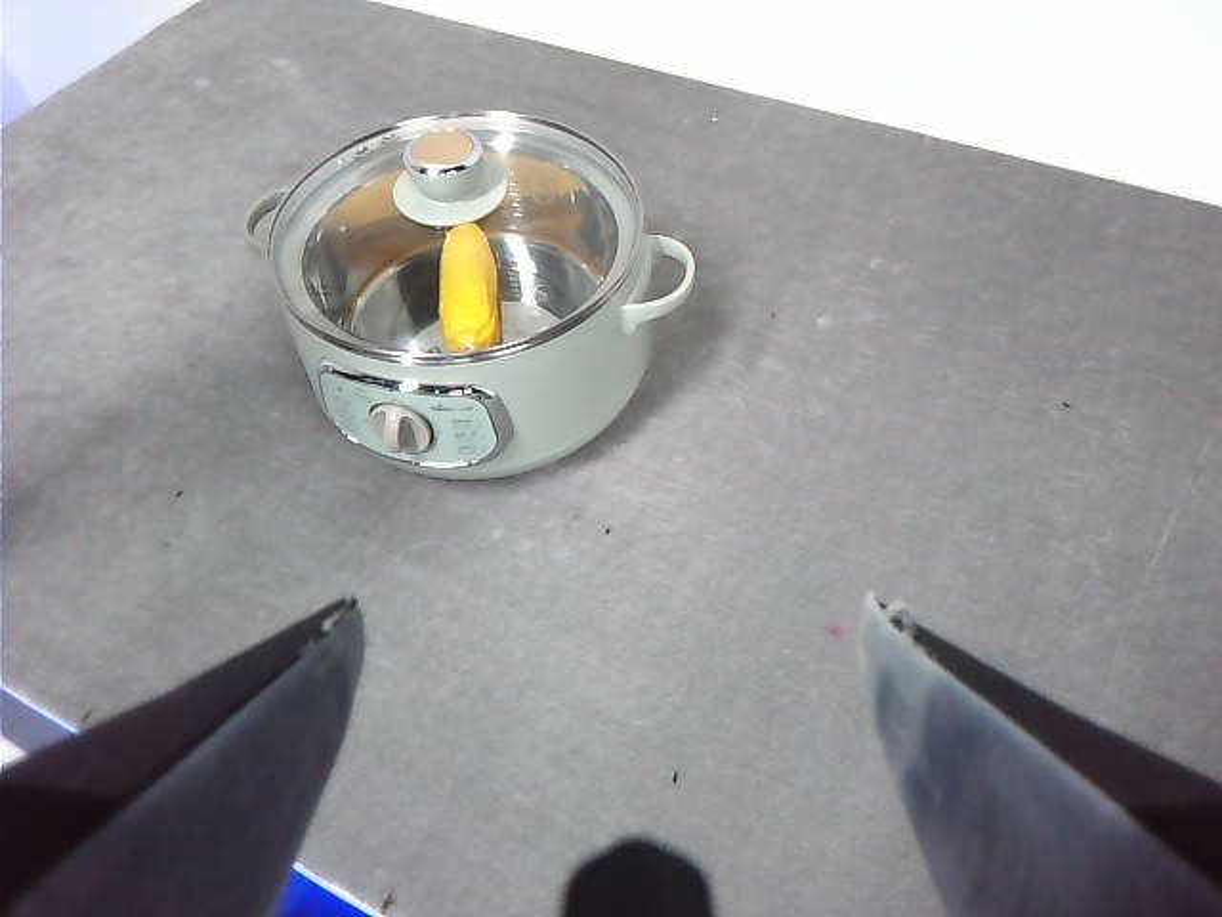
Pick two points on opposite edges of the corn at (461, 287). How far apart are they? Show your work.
Real size ≈ 3.9 cm
Edges: (440, 289), (497, 285)
Size in pixels = √((497 - 440)² + (289 - 285)²) = 57 px
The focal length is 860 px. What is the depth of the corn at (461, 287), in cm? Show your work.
Depth = focal length × real size / size in pixels = 860 × 3.9 / 57 = 58.8 cm
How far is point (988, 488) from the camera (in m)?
0.584
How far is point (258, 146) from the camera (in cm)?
82.4
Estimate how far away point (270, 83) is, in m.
0.887
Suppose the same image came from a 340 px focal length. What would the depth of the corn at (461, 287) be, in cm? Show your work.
Depth = focal length × real size / size in pixels = 340 × 3.9 / 57 = 23.3 cm
